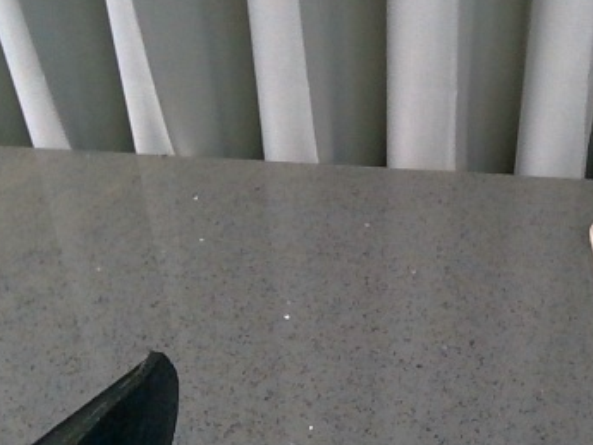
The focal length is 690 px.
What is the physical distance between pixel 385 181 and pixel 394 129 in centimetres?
5.3

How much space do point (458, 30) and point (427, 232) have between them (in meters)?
0.183

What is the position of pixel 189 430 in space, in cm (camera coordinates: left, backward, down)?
(6.2, -41.3, 12.3)

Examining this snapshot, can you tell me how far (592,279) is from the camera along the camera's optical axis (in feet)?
1.678

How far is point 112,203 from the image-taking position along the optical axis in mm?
668

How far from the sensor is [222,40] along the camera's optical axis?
0.698m

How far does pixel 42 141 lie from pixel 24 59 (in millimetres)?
99

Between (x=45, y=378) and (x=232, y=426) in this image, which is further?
(x=45, y=378)

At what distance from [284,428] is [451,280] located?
188 mm

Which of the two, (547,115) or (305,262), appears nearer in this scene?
(305,262)

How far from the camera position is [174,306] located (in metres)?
0.519

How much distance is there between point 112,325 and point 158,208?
0.172m

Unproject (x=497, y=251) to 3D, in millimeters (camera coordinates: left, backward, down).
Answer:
(-167, -555, 24)

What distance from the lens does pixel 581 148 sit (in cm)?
64.9

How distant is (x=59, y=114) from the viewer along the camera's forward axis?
0.748 m

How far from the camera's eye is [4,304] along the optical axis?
53.8 centimetres

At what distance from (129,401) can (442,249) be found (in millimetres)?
496

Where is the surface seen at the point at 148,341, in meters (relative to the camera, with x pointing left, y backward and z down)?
(0.100, -0.488, 0.082)

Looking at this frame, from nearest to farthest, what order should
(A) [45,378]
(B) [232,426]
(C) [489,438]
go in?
(C) [489,438]
(B) [232,426]
(A) [45,378]

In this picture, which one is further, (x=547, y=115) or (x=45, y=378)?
(x=547, y=115)

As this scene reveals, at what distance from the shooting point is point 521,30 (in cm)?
62.2

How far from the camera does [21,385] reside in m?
0.459

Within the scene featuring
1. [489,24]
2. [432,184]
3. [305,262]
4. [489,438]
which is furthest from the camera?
[432,184]
